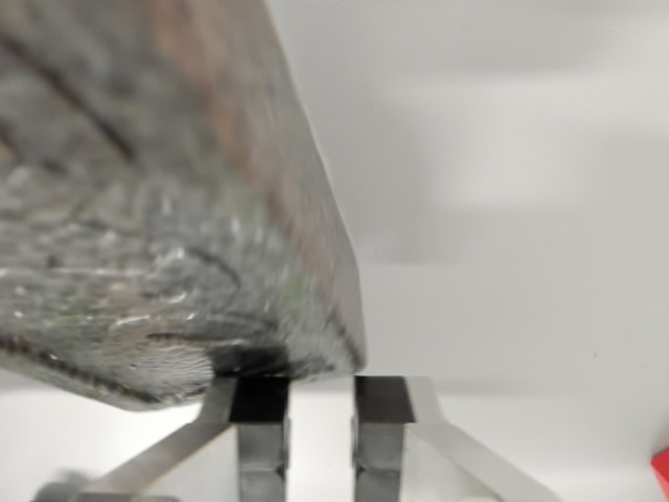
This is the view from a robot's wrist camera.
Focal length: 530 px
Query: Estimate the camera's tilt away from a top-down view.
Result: Approx. 15 deg
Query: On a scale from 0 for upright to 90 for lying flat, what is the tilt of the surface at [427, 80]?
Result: Approx. 90 deg
